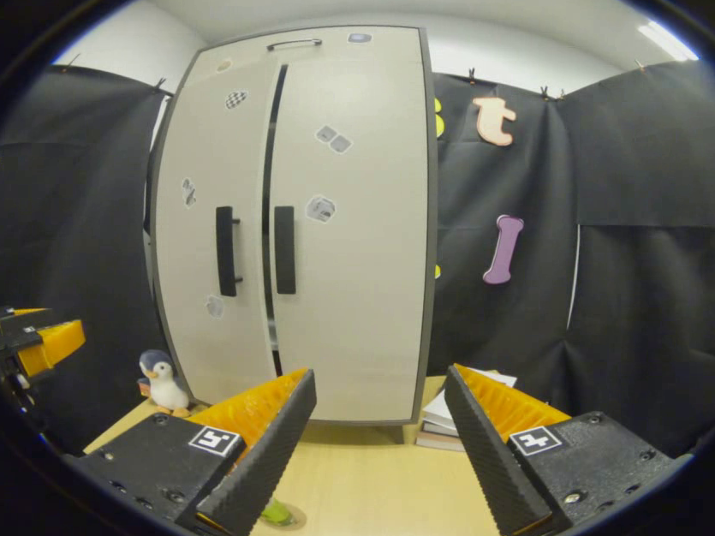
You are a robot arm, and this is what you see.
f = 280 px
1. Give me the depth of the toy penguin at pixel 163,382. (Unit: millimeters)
567 millimeters
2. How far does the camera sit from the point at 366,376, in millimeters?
462 millimeters
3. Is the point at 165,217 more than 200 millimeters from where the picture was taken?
yes
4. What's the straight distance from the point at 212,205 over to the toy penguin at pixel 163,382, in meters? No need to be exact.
0.60 meters
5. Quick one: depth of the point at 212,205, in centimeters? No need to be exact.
41 centimeters
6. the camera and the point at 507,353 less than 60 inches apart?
yes
